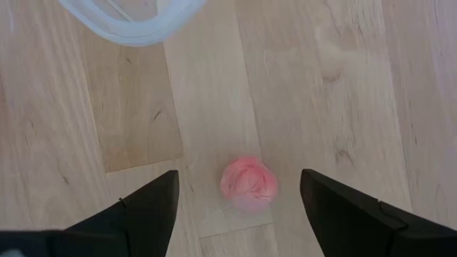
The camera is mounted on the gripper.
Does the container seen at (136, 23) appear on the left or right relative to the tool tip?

For the container, it's left.

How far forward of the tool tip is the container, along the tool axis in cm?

6 cm in the pointing direction.

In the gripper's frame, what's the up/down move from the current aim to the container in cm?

Should be 7 cm up.

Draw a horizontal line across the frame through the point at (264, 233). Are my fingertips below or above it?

In the frame, the fingertips are above the point at (264, 233).

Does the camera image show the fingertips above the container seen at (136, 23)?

No.

